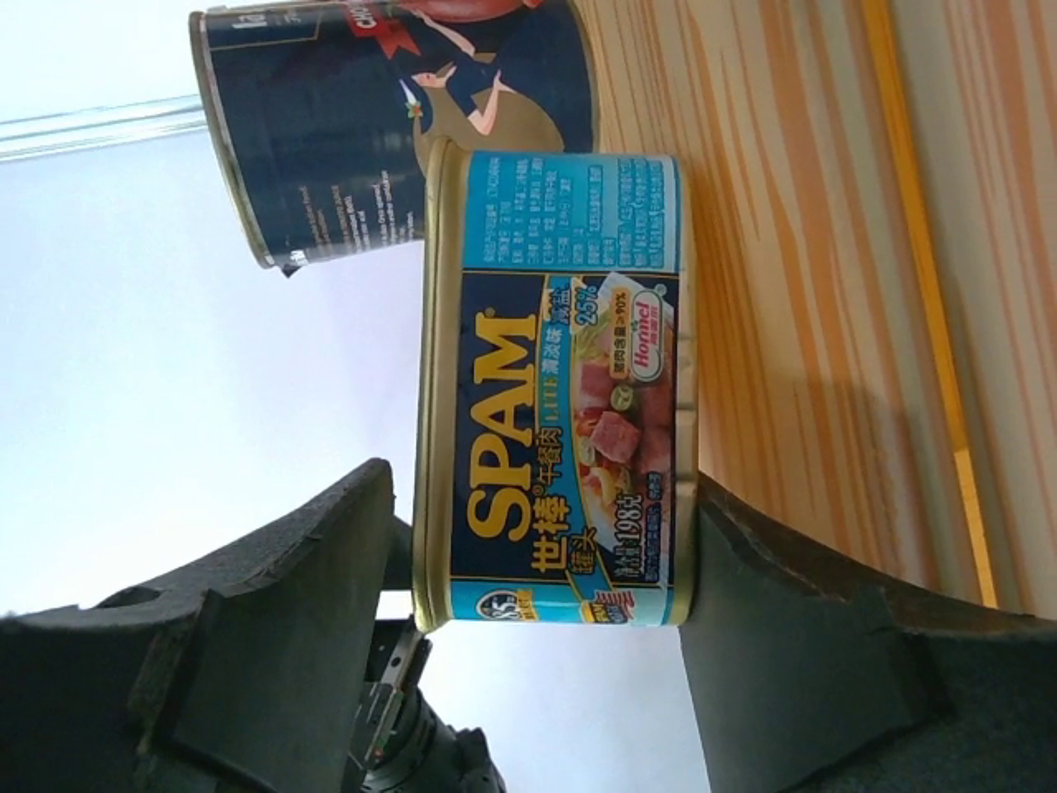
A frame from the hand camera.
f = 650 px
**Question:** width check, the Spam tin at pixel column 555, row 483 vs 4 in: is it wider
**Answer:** no

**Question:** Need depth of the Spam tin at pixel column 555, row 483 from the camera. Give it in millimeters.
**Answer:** The camera is 116 mm from the Spam tin at pixel column 555, row 483.

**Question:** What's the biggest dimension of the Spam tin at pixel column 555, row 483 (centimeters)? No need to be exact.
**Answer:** Maybe 9 cm.

